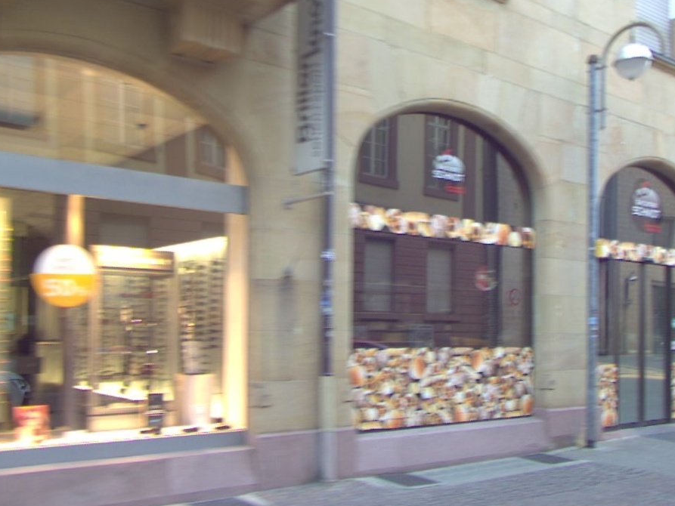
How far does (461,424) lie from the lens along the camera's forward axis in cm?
812

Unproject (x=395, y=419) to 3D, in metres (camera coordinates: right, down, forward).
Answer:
(0.61, 1.70, 7.81)

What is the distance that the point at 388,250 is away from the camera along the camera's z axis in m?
23.6

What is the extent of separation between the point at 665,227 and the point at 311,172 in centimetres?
762

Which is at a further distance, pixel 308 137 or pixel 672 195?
pixel 672 195

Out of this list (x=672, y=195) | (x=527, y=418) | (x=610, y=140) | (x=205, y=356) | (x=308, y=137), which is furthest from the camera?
(x=672, y=195)

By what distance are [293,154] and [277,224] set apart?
2.06 feet

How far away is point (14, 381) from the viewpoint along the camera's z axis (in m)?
11.2

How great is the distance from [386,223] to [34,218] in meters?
10.3

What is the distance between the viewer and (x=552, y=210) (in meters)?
9.29

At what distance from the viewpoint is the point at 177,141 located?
8.31 metres

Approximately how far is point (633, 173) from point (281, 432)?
810 centimetres

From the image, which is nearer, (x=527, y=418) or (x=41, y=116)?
(x=41, y=116)

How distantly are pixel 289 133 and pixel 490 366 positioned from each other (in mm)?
3763

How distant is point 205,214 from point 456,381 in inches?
130

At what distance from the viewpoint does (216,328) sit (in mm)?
7358

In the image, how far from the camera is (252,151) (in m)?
6.59

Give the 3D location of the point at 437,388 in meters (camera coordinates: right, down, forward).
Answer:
(1.10, 1.44, 8.15)

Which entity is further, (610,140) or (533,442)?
(610,140)

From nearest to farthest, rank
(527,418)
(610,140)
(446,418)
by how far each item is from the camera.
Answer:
1. (446,418)
2. (527,418)
3. (610,140)

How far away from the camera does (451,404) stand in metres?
8.32

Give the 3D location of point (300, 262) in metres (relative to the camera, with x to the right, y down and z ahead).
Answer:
(-0.35, 0.09, 6.83)

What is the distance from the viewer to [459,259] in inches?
1009
